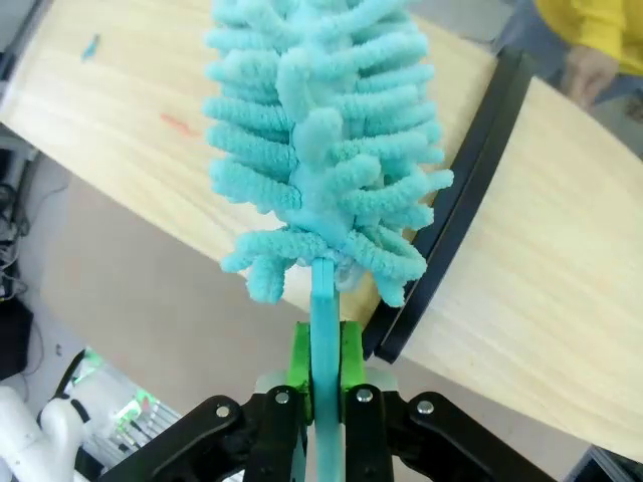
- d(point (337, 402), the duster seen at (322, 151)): 3.2 inches.
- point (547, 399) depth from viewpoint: 7.7 inches.
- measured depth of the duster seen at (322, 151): 4.0 inches.
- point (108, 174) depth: 8.8 inches.
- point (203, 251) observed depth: 8.6 inches.
